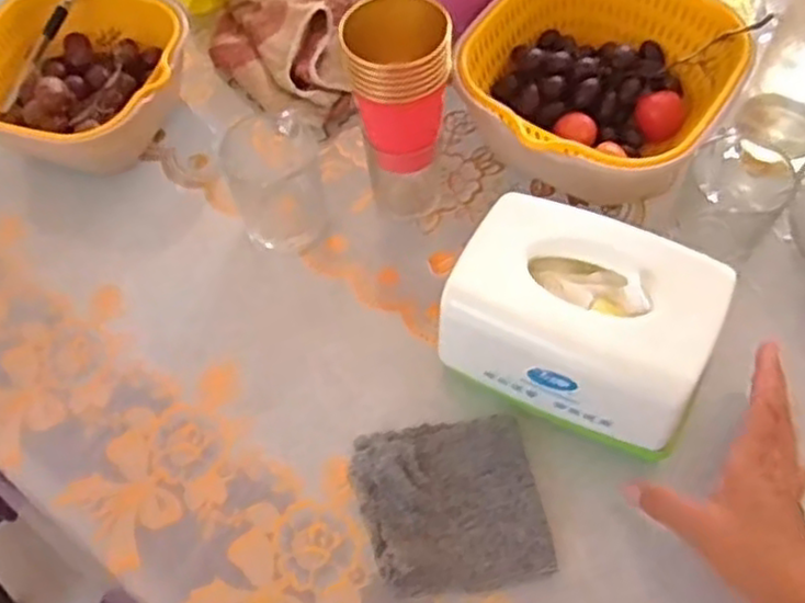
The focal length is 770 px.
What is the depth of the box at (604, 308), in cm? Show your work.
Endpoints: (453, 267), (705, 370)
Real span ≈ 18.6 cm
Apparent span = √((705 − 453)² + (370 − 267)²) = 272 px
Depth = focal length × real span / apparent span = 770 × 18.6 / 272 = 52.7 cm
